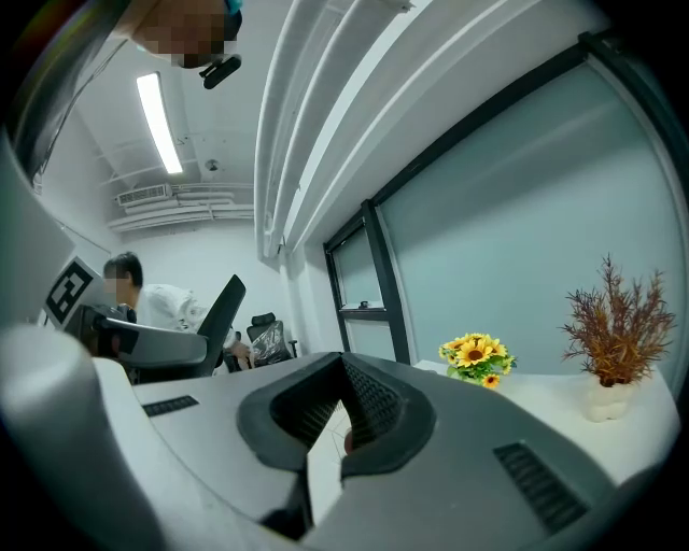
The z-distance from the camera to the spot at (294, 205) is 1.613 m.
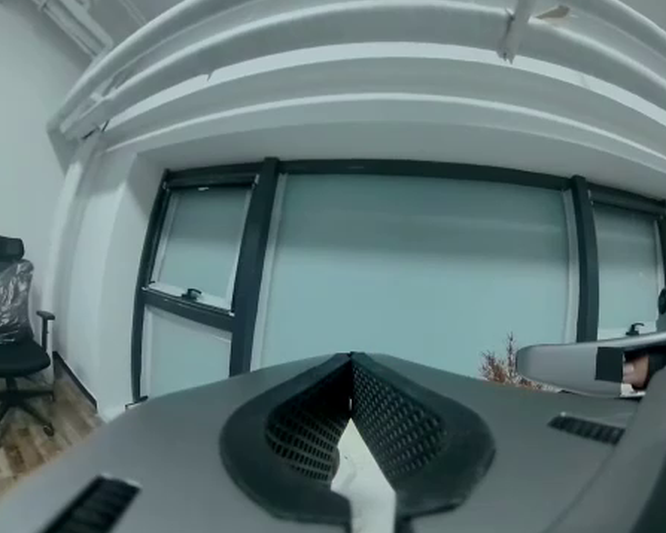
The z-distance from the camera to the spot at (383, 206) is 1.030 m.
